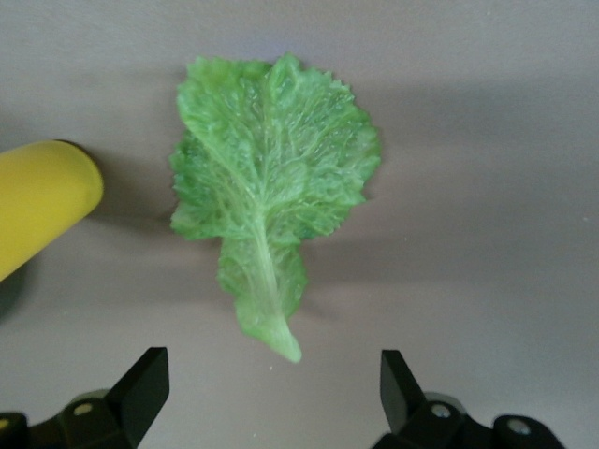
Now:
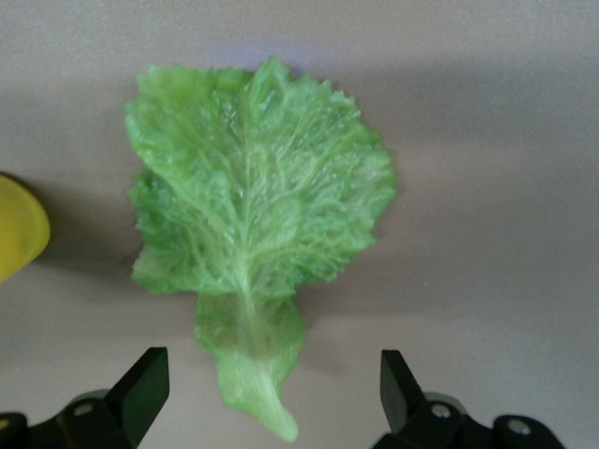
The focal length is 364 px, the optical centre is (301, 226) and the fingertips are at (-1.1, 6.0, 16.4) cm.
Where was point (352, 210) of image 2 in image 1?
[346, 172]
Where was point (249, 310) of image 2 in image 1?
[264, 252]
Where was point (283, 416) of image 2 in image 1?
[290, 341]
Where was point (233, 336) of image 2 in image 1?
[251, 275]
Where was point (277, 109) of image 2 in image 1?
[290, 93]
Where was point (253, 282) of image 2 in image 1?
[267, 231]
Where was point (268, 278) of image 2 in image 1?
[279, 229]
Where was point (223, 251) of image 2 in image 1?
[244, 204]
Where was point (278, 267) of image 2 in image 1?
[287, 221]
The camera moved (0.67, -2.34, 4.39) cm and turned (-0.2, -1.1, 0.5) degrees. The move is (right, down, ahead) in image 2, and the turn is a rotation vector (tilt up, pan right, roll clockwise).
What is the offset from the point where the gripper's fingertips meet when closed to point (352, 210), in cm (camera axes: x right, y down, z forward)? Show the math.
Match in image 1: (346, 172)
Lens distortion: small
Corrected for the turn = (346, 172) rotated by (0.2, 1.1, -0.5) degrees = (353, 170)
Shift in y = 170 - 210 = -40 px
Pixels from centre = 170 - 226 = -56 px
Depth = (focal length × move down - pixels from centre × move ahead) / shift = (364 × (-2.34) - (-56) × 4.39) / (-40) = (-851.76 - (-245.84)) / (-40) = -605.92 / (-40) = 15.1 cm
Right of the camera = (x - centre x) × depth / focal length = (352 - 301) × 15.1 / 364 = 2.1 cm
Down from the camera = (y - centre y) × depth / focal length = (210 - 226) × 15.1 / 364 = -0.7 cm
Offset = (right, down, depth) - fingertips = (2.1, -0.7, 15.1) - (-1.1, 6.0, 16.4) = (3.2, -6.7, -1.3) cm
Is that point where the fingertips would close? no
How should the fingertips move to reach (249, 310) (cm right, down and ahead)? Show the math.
Match in image 1: (264, 252)
Lens distortion: small
Corrected for the turn = (264, 252) rotated by (0.2, 1.1, -0.5) degrees = (271, 251)
Shift in y = 251 - 310 = -59 px
Pixels from centre = 251 - 226 = 25 px
Depth = (focal length × move down - pixels from centre × move ahead) / shift = (364 × (-2.34) - 25 × 4.39) / (-59) = (-851.76 - 109.75) / (-59) = -961.51 / (-59) = 16.3 cm
Right of the camera = (x - centre x) × depth / focal length = (249 - 301) × 16.3 / 364 = -2.3 cm
Down from the camera = (y - centre y) × depth / focal length = (310 - 226) × 16.3 / 364 = 3.8 cm
Offset = (right, down, depth) - fingertips = (-2.3, 3.8, 16.3) - (-1.1, 6.0, 16.4) = (-1.2, -2.2, -0.1) cm
Is that point where the fingertips would close? no
